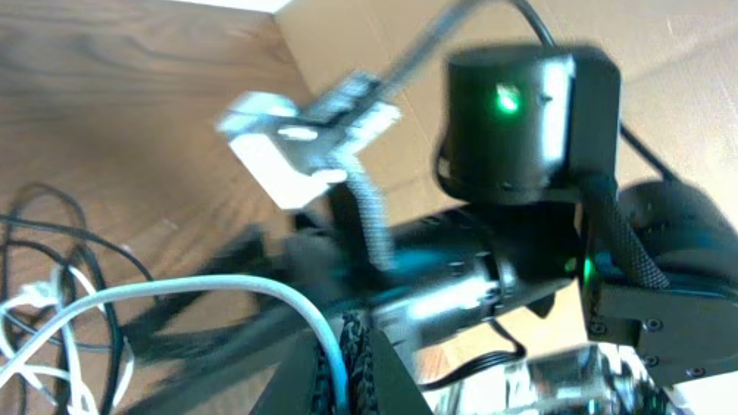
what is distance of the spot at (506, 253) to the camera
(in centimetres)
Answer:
Depth: 21.7 cm.
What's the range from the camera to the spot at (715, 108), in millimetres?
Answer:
I'd estimate 713 mm.
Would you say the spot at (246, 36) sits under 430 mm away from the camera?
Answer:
no
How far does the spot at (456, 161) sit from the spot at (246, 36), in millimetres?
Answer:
That's roughly 712 mm.
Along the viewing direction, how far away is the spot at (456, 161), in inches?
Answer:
Roughly 8.5 in.
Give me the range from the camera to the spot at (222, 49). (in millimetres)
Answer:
That's 743 mm.
